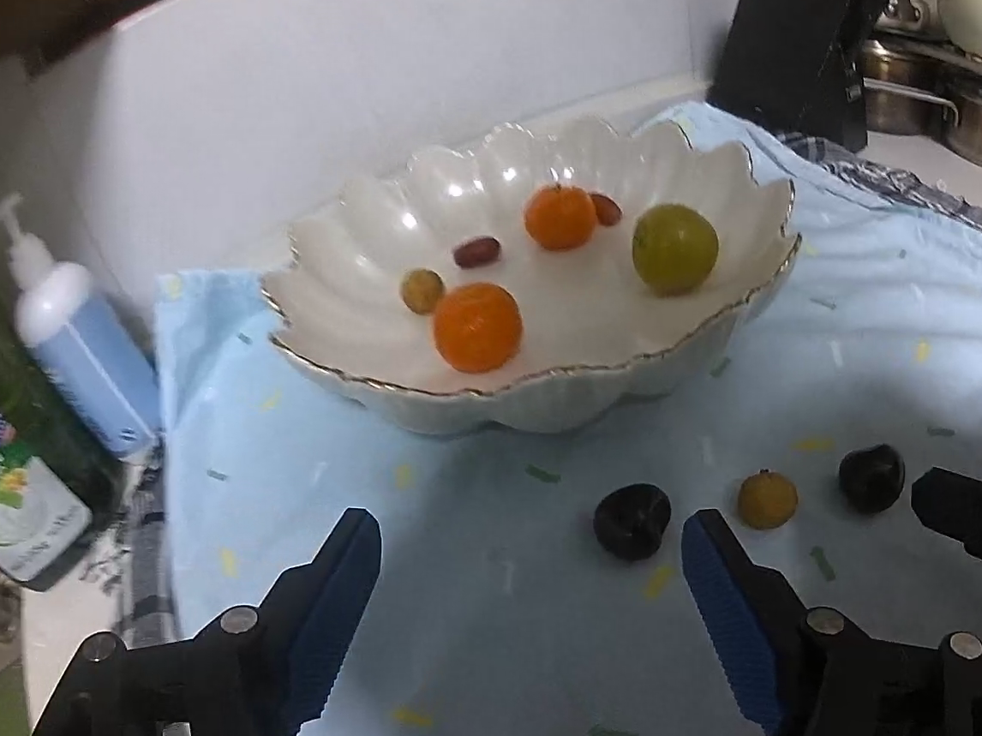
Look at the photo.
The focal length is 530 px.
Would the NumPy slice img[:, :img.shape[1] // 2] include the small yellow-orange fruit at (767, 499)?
No.
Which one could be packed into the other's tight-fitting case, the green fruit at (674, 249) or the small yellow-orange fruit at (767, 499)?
The small yellow-orange fruit.
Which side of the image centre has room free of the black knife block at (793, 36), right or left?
Left.
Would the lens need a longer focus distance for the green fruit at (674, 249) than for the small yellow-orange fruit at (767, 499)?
Yes.
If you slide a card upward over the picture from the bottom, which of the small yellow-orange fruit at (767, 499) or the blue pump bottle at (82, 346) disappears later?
The blue pump bottle.
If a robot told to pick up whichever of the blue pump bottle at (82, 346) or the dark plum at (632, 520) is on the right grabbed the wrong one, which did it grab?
The blue pump bottle.
